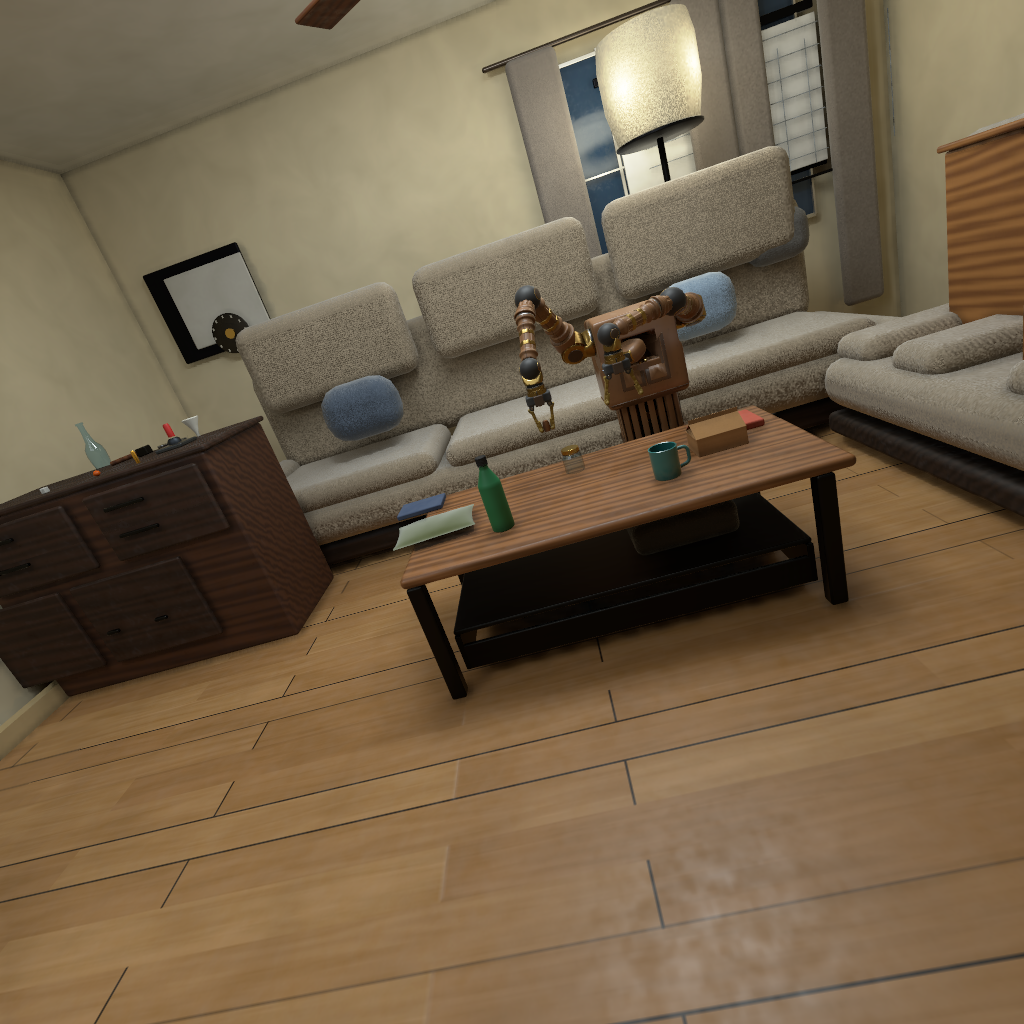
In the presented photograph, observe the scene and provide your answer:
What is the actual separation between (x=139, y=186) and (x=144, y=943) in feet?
14.423

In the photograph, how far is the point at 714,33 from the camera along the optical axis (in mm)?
3364

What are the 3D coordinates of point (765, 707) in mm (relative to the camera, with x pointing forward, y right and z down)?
(1397, 626, 483)

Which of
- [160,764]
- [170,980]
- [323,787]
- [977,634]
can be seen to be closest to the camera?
[170,980]

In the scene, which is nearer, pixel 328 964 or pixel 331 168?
pixel 328 964

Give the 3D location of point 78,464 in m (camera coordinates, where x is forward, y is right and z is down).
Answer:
(3.298, -2.529, -0.277)

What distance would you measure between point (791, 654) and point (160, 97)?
4.310m

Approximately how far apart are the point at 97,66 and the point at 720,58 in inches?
134.13

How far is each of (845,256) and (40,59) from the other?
15.094 ft

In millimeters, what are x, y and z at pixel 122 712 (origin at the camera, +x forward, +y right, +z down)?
(2406, -1657, 853)

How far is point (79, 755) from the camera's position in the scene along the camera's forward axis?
219.1 centimetres

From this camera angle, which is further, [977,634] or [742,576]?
[742,576]

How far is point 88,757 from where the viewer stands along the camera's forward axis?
215.7 cm

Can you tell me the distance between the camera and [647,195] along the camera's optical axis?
9.729 ft

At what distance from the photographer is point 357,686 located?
203.7 centimetres

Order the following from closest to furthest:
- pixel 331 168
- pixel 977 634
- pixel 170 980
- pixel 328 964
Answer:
1. pixel 328 964
2. pixel 170 980
3. pixel 977 634
4. pixel 331 168

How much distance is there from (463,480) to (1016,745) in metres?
2.220

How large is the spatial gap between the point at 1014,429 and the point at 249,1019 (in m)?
2.322

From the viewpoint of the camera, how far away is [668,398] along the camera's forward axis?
2.270m

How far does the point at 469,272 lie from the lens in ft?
10.145

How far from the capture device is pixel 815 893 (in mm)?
996

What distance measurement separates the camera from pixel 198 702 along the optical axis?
2.284m

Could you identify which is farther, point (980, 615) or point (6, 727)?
point (6, 727)
